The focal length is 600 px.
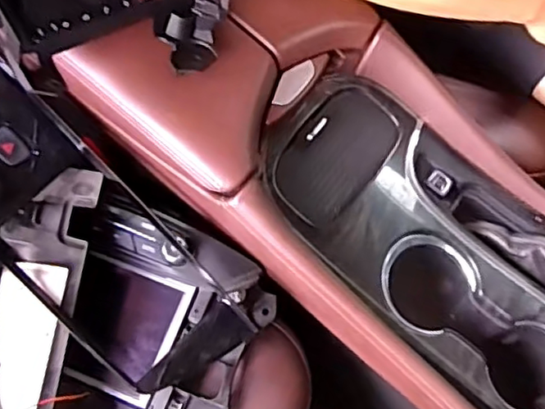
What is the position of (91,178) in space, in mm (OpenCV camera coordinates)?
(-164, -23, 532)

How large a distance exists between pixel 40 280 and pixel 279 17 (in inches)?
12.17

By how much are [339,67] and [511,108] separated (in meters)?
0.244

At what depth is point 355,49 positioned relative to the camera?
576 mm

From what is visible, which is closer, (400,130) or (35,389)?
(35,389)

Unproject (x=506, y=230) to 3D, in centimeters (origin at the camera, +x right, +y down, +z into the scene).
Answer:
(22.7, 2.7, 60.4)

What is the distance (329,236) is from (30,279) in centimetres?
26.4

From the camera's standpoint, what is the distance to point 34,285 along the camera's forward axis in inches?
19.31

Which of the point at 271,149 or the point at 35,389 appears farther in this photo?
the point at 271,149

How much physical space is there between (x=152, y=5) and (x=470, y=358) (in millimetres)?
395

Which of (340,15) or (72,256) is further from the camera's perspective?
(340,15)

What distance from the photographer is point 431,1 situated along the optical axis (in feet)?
1.789

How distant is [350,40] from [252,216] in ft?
0.636

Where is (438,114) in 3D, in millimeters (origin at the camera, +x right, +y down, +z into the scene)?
(158, -85, 604)

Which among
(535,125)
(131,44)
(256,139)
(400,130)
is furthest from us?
(535,125)

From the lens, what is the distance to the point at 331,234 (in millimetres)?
547

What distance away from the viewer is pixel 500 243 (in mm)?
583

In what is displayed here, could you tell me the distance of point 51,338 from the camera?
1.586ft

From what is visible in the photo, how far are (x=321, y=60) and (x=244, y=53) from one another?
0.257 ft

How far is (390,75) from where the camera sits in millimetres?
595

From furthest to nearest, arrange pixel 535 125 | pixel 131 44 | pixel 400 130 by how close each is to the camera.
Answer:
1. pixel 535 125
2. pixel 400 130
3. pixel 131 44

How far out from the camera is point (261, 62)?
513 millimetres

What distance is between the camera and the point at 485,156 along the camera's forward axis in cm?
60.3
